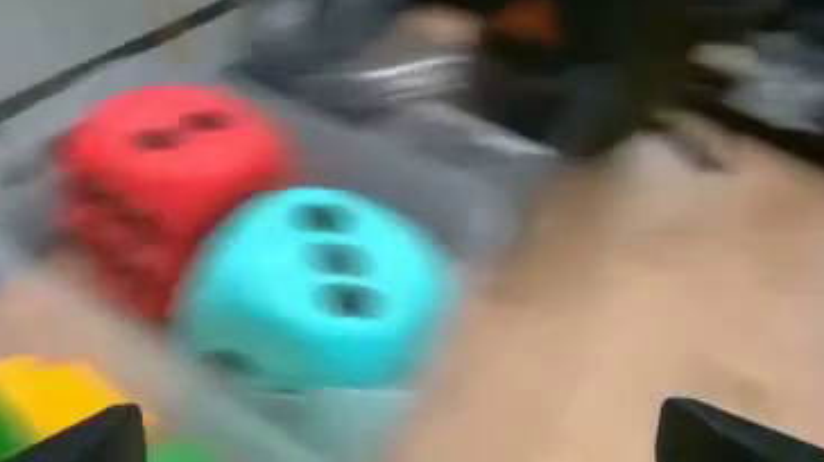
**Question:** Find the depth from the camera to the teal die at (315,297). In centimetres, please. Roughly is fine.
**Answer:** 26cm

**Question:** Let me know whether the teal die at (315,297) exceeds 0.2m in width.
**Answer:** No

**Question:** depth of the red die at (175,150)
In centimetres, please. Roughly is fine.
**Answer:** 30cm

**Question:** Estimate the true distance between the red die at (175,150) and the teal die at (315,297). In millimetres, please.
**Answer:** 94mm

